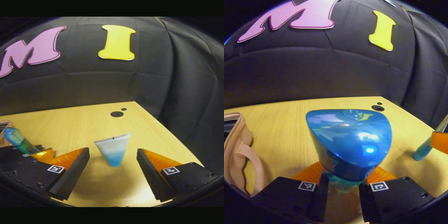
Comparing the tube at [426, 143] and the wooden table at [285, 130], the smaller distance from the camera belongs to the tube.
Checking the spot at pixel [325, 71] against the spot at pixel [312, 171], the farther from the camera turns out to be the spot at pixel [325, 71].
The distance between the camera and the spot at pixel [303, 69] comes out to thirty centimetres.
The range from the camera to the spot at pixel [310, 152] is eighteen centimetres.
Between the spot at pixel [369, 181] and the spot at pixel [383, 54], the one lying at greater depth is the spot at pixel [383, 54].
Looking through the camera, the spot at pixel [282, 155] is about sixteen centimetres away.
